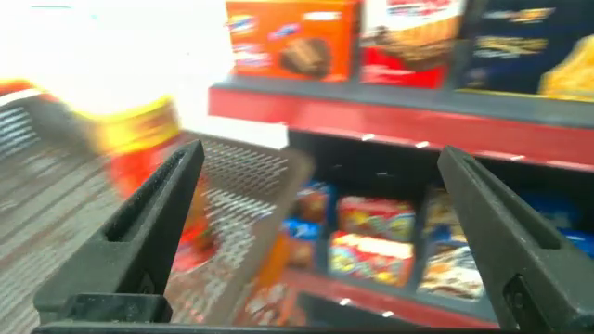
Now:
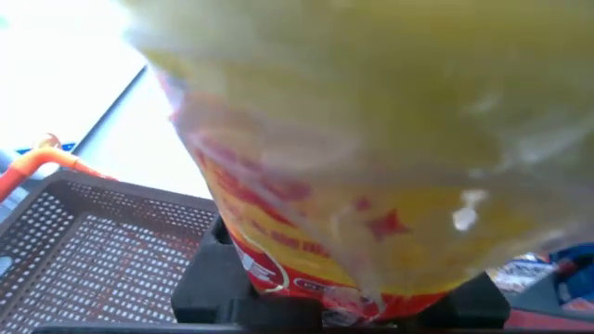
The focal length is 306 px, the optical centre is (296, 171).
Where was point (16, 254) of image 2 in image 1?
out of view
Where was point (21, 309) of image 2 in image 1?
out of view
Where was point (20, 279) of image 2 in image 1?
out of view
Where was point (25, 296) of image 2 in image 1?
out of view
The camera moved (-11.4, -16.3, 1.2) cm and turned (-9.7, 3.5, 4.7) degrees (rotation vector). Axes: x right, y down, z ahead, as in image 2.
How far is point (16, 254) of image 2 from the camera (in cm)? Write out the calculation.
Match in image 1: out of view, so can't triangulate
Depth ≈ 43.2 cm
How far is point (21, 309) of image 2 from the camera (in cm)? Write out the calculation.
Match in image 1: out of view, so can't triangulate
Depth ≈ 41.5 cm
